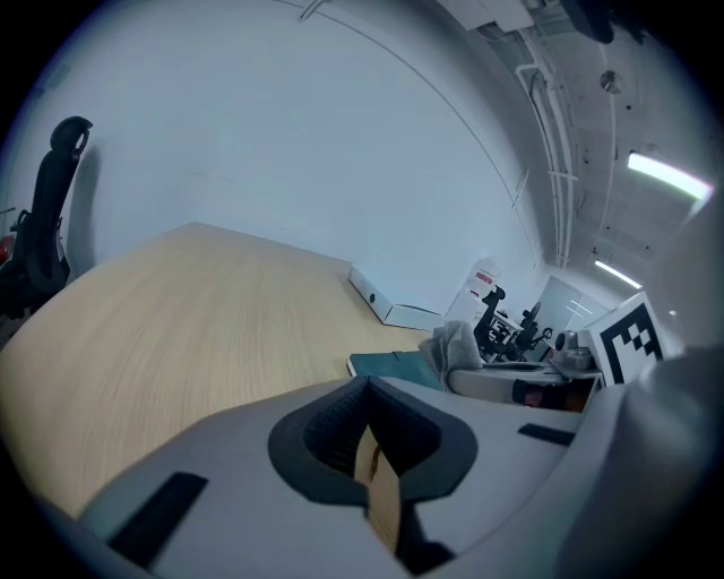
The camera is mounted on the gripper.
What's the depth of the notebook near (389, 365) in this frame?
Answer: The distance from the camera to the notebook near (389, 365) is 27.2 centimeters.
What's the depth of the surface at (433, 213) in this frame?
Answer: The distance from the camera to the surface at (433, 213) is 118.4 centimeters.
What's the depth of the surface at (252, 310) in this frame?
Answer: The distance from the camera to the surface at (252, 310) is 28.1 centimeters.
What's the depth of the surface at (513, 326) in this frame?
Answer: The distance from the camera to the surface at (513, 326) is 210.4 centimeters.
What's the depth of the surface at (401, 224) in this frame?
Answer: The distance from the camera to the surface at (401, 224) is 110.8 centimeters.
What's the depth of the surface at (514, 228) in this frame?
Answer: The distance from the camera to the surface at (514, 228) is 185.1 centimeters.
